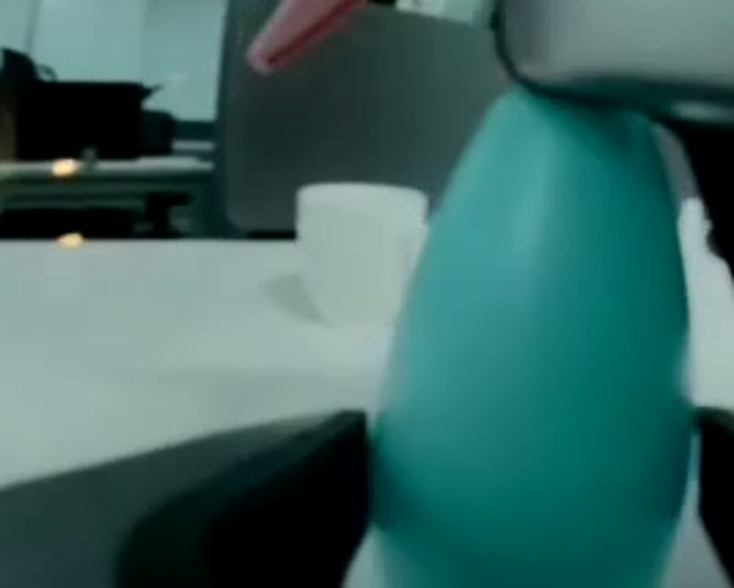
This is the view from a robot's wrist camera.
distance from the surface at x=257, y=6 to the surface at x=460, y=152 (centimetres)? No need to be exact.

26

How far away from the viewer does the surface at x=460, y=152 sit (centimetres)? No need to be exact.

44

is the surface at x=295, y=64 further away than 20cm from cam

yep

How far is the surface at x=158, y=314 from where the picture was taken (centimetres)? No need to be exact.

28

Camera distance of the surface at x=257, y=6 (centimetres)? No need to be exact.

35

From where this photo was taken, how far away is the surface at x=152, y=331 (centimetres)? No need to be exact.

26

